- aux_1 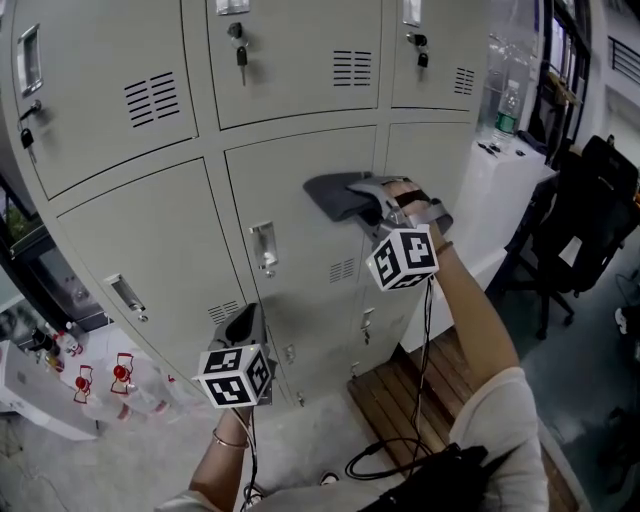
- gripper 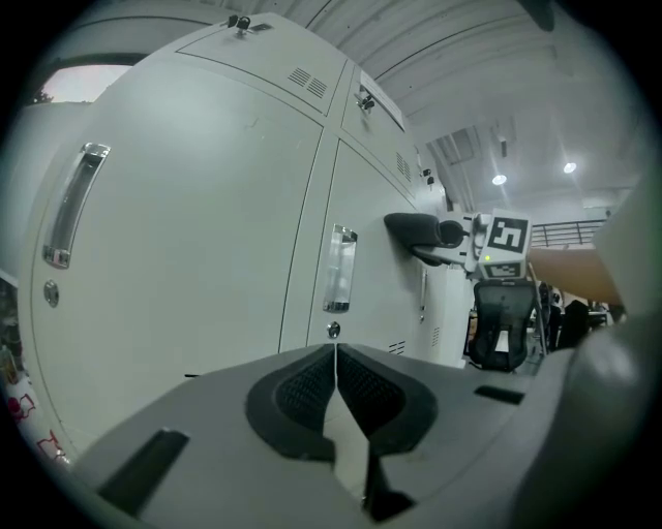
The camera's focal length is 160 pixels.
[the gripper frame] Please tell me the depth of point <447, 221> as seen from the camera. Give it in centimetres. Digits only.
24.0
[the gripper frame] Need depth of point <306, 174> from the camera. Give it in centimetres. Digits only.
16.7
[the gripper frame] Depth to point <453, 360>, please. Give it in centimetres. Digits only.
52.0
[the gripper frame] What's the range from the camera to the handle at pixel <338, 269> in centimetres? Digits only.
19.0
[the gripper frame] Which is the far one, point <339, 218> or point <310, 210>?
point <339, 218>
